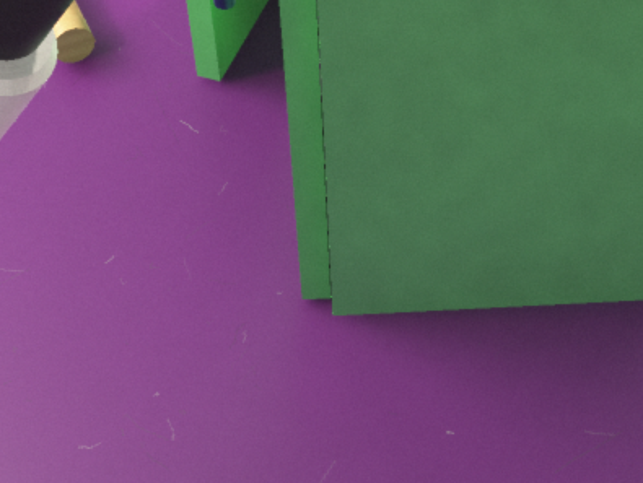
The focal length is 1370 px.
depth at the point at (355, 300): 25.8 inches
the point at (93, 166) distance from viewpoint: 28.8 inches
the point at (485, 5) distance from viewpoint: 20.2 inches
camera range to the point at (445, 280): 25.4 inches
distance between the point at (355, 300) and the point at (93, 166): 6.8 inches
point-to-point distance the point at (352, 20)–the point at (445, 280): 6.7 inches
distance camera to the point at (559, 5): 20.2 inches
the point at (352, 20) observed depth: 20.3 inches
